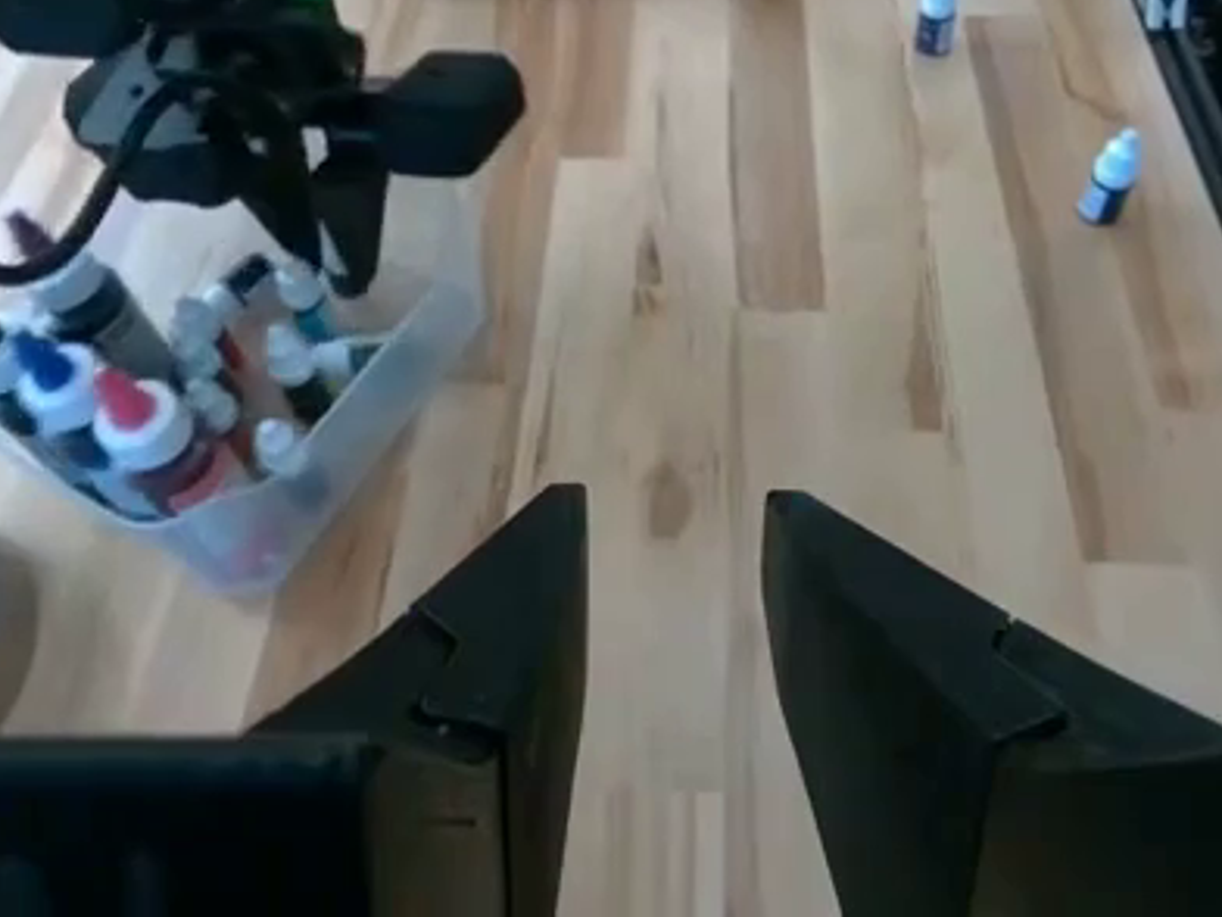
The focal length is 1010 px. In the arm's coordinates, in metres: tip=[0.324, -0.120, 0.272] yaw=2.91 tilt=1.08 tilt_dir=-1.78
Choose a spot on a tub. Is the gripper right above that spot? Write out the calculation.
Tub: at (328, 431)
Where the gripper would land: below the picture
Gap right in the picture ~ -0.126 m
Gap up in the picture ~ 0.187 m
Picture right, in the arm's axes = (cos(yaw), sin(yaw)) = (cos(2.91), sin(2.91)) = (-0.973, 0.230)
Picture up, in the arm's axes = (-sin(yaw), cos(yaw)) = (-0.230, -0.973)
Move = gap right * picture right + gap up * picture up = -0.126 * (-0.973, 0.230) + 0.187 * (-0.230, -0.973) = (0.080, -0.211) m
New position = tip + move = (0.324, -0.120) + (0.080, -0.211) = (0.404, -0.331) m
Distance to move = sqrt(0.080**2 + (-0.211)**2) = 0.226 m
Lined up (within 0.02 m)? 0.226 >= 0.02, so no
